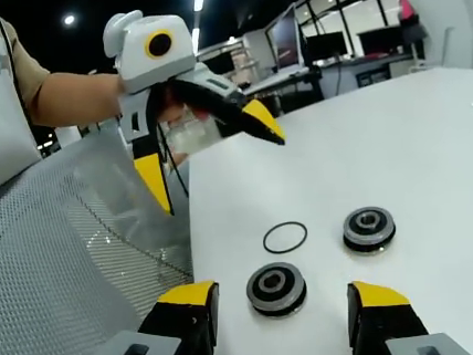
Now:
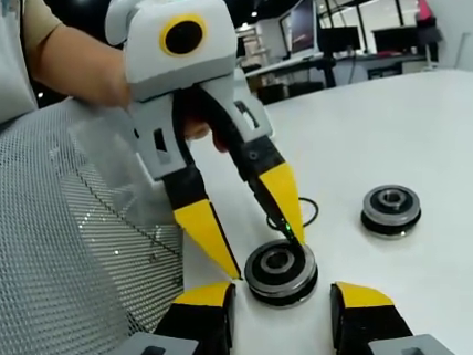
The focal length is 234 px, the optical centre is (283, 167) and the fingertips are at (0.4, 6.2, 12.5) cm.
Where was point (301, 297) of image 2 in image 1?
[294, 308]
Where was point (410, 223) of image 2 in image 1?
[386, 240]
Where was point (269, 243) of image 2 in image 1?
[265, 267]
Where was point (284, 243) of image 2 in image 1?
[277, 266]
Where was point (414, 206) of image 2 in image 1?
[389, 224]
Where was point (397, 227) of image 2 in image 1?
[374, 245]
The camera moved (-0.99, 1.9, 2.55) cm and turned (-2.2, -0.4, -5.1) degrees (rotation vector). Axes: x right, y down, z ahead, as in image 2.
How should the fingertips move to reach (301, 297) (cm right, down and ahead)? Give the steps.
Same point in image 1: (294, 308)
Lens distortion: too large to triangulate
Estimated depth ~ 11.5 cm
Right of the camera ~ 1.0 cm
Down from the camera ~ 7.2 cm
From the fingertips = (right, down, depth) - fingertips = (1.0, 7.2, 11.5) - (0.4, 6.2, 12.5) = (0.6, 1.0, -1.0) cm
Would closing now pinch that exact spot? maybe
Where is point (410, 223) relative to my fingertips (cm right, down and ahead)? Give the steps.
Same point in image 1: (386, 240)
Lens distortion: too large to triangulate
Estimated depth ~ 13.5 cm
Right of the camera ~ 8.3 cm
Down from the camera ~ 3.7 cm
From the fingertips = (right, down, depth) - fingertips = (8.3, 3.7, 13.5) - (0.4, 6.2, 12.5) = (7.9, -2.5, 1.0) cm
Would closing now pinch that exact spot? no
